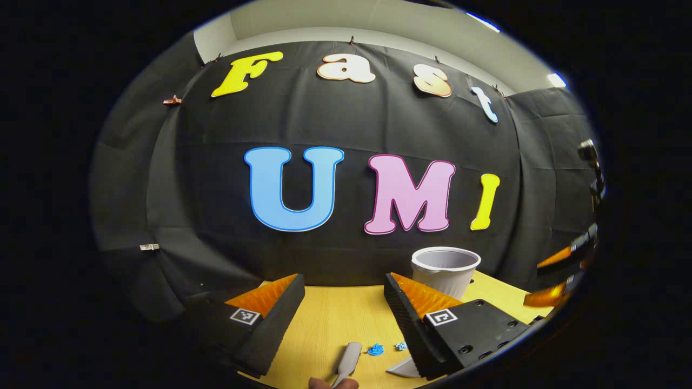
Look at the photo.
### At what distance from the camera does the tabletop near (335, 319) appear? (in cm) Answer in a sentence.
I'd say 41.5 centimeters.

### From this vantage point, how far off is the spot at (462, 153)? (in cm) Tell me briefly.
About 54.7 centimeters.

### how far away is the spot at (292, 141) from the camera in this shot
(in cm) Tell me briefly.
47.0 centimeters or so.

